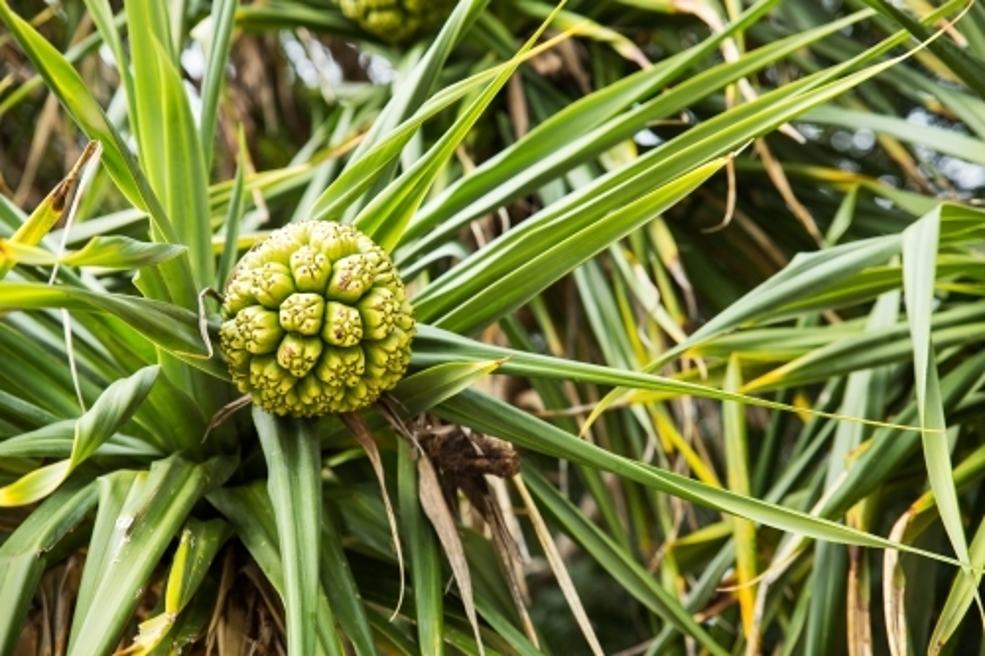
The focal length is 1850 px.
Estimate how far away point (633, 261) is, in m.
2.13
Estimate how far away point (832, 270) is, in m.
1.73
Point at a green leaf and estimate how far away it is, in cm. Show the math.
Pixel: (649, 473)
Edges: (440, 406), (964, 564)
Size in the image = √((964 − 440)² + (564 − 406)²) = 547 px
Actual size ≈ 48.0 cm
Distance = focal length × actual size ÷ size in the image = 1850 × 48.0 ÷ 547 = 162.3 cm
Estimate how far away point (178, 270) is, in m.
1.63
